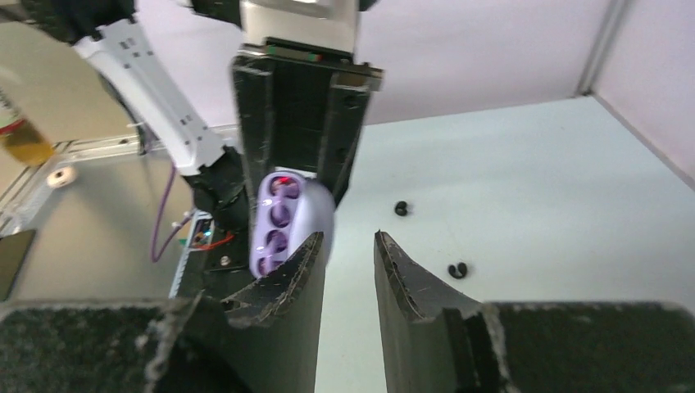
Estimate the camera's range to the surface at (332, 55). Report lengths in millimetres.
189
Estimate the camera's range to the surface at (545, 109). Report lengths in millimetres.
749
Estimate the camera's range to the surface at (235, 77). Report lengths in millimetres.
176
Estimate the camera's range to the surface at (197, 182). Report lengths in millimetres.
494
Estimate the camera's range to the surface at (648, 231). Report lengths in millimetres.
519
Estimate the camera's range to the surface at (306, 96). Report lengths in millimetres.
196
